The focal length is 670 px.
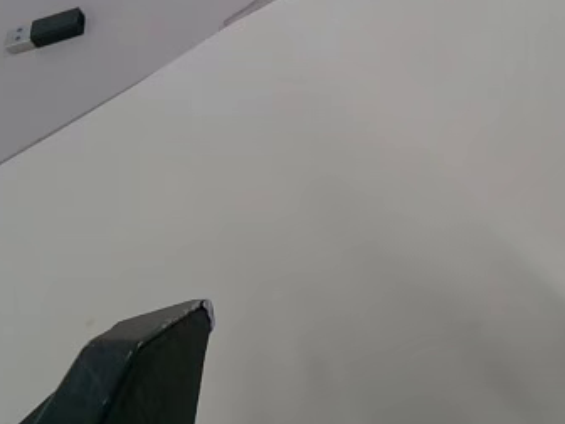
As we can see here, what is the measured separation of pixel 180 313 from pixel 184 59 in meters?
0.20

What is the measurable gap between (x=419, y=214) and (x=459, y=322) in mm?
39

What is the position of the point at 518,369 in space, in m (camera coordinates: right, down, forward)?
(0.059, 0.039, 0.157)

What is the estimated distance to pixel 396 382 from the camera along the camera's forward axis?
6.58 inches

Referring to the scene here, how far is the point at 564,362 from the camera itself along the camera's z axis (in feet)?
0.51

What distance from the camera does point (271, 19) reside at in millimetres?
282

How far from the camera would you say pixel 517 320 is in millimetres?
165

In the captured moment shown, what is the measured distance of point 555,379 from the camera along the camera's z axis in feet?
0.50

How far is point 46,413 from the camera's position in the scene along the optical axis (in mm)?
69

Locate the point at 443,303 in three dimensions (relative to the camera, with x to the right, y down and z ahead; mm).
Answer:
(43, 25, 176)

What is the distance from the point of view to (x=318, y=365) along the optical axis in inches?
6.96

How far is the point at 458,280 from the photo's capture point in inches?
7.04

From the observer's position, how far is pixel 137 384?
74mm

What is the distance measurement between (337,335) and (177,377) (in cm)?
9.8

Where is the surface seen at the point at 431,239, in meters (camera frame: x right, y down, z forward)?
(0.043, 0.008, 0.190)
